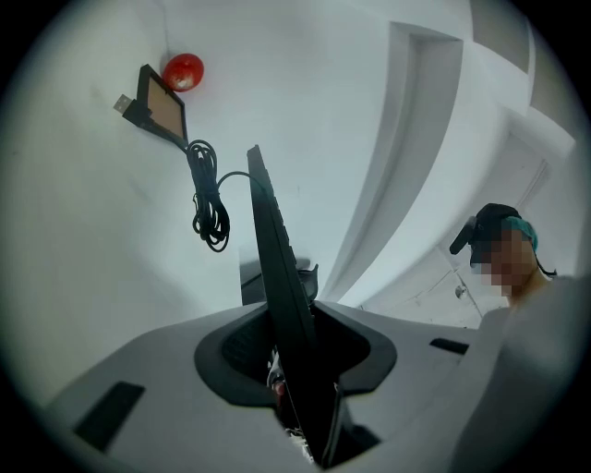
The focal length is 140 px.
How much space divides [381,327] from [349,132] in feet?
1.533

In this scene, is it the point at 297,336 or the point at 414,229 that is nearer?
the point at 297,336

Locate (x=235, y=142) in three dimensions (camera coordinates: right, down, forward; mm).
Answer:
(-158, -237, 304)

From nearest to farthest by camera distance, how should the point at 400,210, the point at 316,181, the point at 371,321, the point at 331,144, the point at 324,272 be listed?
the point at 371,321 → the point at 331,144 → the point at 316,181 → the point at 400,210 → the point at 324,272

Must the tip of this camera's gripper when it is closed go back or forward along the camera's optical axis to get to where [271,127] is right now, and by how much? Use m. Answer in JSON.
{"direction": "forward", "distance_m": 0.190}

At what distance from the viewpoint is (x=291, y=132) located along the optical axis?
1.049ft

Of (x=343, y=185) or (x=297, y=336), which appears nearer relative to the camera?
(x=297, y=336)

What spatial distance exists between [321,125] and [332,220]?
39.2cm

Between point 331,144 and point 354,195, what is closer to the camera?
point 331,144

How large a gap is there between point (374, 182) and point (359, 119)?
26.2 cm

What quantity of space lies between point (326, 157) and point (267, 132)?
0.190 metres

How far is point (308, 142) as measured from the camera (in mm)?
351

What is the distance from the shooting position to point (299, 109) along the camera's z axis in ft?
0.914

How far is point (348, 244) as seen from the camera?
814 mm

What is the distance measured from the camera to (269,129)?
302 mm

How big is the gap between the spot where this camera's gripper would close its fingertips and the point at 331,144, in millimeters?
421

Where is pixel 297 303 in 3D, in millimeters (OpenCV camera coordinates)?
(1, 47, 91)

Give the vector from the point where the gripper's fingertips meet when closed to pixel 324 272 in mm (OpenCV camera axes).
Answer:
(204, 228, 917)

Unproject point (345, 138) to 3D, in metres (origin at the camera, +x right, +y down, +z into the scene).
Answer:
(0.147, -0.290, 0.356)

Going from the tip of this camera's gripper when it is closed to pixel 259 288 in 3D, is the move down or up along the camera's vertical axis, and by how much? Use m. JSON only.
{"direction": "down", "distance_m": 0.223}

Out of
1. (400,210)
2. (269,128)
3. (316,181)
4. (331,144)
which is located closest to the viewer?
(269,128)

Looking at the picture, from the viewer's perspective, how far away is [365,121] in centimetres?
32.3

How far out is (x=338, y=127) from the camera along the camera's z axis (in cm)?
33.1

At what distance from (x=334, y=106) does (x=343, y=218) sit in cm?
44.7

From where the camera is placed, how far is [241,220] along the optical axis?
0.491m

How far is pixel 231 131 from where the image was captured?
28.1 centimetres

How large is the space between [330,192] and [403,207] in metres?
0.379
